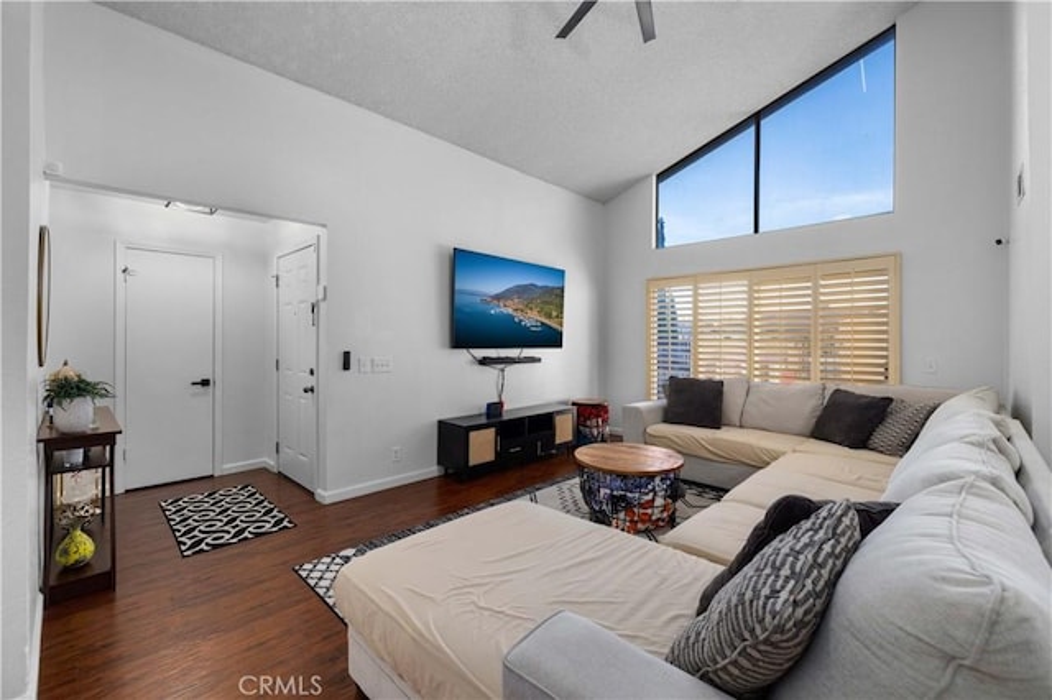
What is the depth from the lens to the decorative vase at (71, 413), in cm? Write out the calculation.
Edges: (52, 415), (95, 415)
True size across the view: about 21.0 cm
Size in the image = 95 - 52 = 43 px
Focal length: about 440 px
Distance = focal length * true size / size in the image = 440 * 21.0 / 43 = 214.9 cm
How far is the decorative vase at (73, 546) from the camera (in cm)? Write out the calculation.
Edges: (75, 524), (75, 568)
True size across the view: about 22.3 cm
Size in the image = 568 - 524 = 44 px
Distance = focal length * true size / size in the image = 440 * 22.3 / 44 = 223.0 cm
